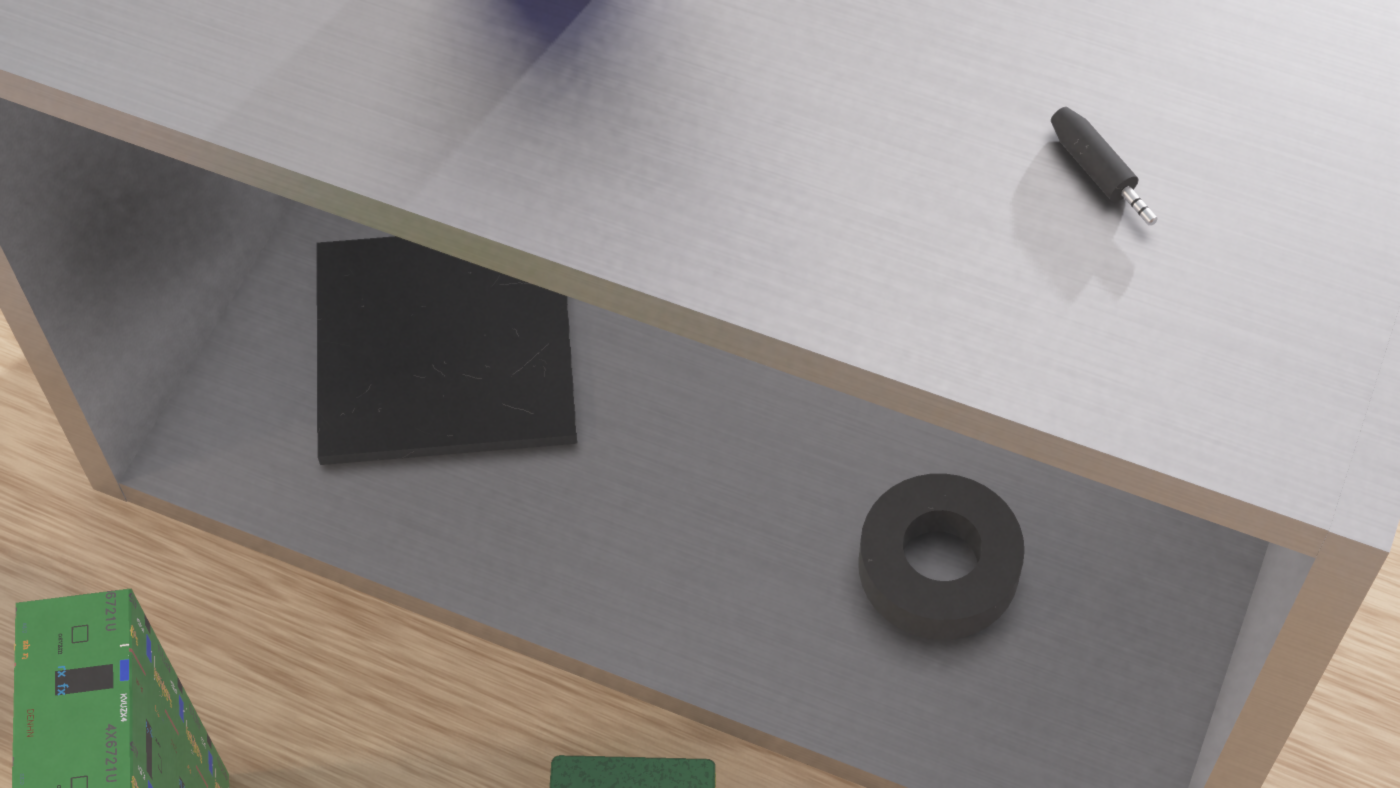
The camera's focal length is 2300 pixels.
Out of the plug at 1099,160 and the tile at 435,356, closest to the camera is the plug.
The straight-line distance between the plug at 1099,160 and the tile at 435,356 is 16 inches.
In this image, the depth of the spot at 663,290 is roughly 26 inches.
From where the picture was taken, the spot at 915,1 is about 28 inches away.
